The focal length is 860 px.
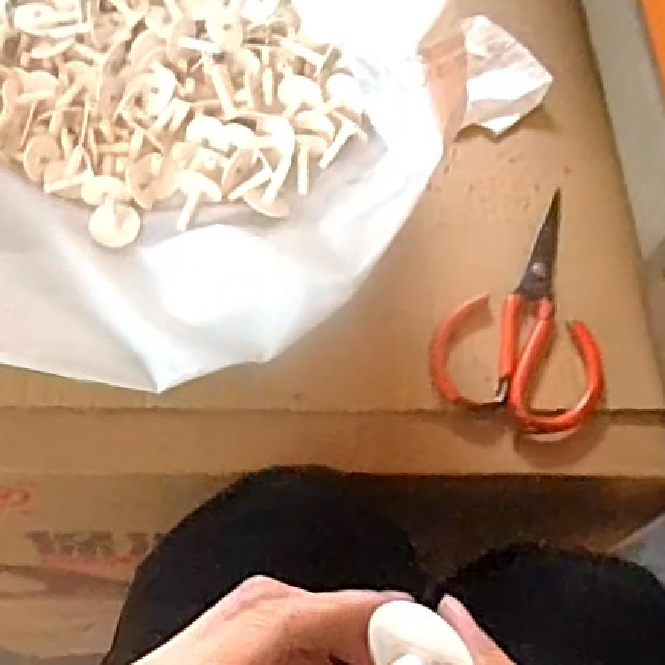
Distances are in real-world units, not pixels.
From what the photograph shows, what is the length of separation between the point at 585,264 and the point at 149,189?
29.4 cm

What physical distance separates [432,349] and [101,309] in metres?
0.214

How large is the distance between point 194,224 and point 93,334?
10.3cm

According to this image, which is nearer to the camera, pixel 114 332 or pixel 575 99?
pixel 114 332

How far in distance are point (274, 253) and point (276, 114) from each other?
11.1 cm

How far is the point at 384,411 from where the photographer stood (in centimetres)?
55.4

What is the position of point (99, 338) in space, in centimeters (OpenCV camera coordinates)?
(-14.7, 0.4, 53.1)

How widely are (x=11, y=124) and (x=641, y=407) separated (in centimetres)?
44.4

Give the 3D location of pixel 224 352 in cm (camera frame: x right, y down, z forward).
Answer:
(-6.9, 1.3, 54.4)

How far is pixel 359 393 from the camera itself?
55.7 centimetres

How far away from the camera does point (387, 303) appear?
58.2 centimetres

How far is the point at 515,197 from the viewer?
62.3cm

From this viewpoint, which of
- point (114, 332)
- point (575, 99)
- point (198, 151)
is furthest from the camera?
point (575, 99)

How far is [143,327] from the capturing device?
53.9cm

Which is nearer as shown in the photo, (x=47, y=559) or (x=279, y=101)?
(x=279, y=101)

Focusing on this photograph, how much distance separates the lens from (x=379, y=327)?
57.5 centimetres

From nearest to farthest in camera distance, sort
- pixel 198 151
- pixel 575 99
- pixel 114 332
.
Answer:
1. pixel 114 332
2. pixel 198 151
3. pixel 575 99

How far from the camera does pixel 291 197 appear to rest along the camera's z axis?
602 millimetres

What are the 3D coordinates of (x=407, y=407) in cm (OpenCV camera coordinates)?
(4.5, 4.7, 55.5)

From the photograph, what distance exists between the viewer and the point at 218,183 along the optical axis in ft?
1.922

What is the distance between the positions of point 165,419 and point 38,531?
7.31 inches

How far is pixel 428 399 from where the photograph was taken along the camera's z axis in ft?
1.828
